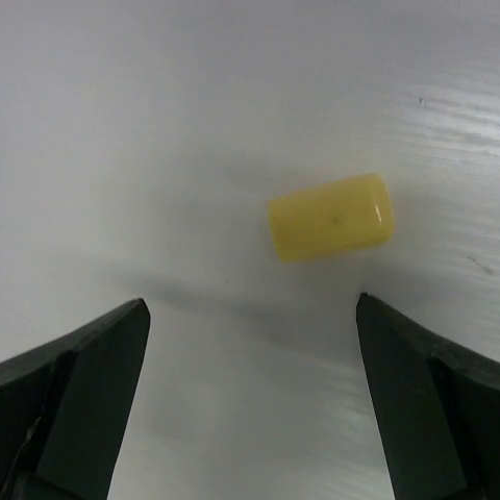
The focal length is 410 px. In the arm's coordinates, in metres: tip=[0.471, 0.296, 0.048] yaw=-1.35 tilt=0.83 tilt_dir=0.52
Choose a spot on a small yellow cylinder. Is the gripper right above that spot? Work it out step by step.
Small yellow cylinder: at (331, 217)
Going straight down, the gripper lands at: (262, 300)
Offset right in the image ≈ 0.030 m
Offset up in the image ≈ 0.031 m
Image right, in the arm's axes = (cos(yaw), sin(yaw)) = (cos(-1.35), sin(-1.35)) = (0.219, -0.976)
Image up, in the arm's axes = (-sin(yaw), cos(yaw)) = (0.976, 0.219)
Move = offset right × image right + offset up × image up = 0.030 × (0.219, -0.976) + 0.031 × (0.976, 0.219) = (0.037, -0.022) m
Target = tip + move = (0.471, 0.296) + (0.037, -0.022) = (0.508, 0.274) m
Distance to move = √(0.037² + (-0.022)²) = 0.043 m
Lined up (within 0.02 m)? 0.043 ≥ 0.02, so no
